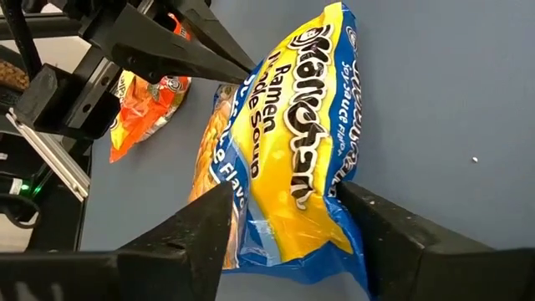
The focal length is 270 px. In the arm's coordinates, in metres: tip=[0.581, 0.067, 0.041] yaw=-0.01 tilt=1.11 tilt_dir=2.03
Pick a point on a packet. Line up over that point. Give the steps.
Packet: pixel (292, 143)
Where the gripper would land: (292, 194)
Error right in the image ≈ 0.011 m
Error up in the image ≈ 0.013 m
Image right, in the arm's axes = (cos(yaw), sin(yaw)) = (cos(-0.01), sin(-0.01)) = (1.000, -0.010)
Image up, in the arm's axes = (-sin(yaw), cos(yaw)) = (0.010, 1.000)
Move = error right · image right + error up · image up = 0.011 · (1.000, -0.010) + 0.013 · (0.010, 1.000) = (0.011, 0.013) m
Target = tip + move = (0.581, 0.067) + (0.011, 0.013) = (0.592, 0.080) m
Length of the move = √(0.011² + 0.013²) = 0.017 m
Lined up already (within 0.02 m)? 0.017 < 0.02, so yes
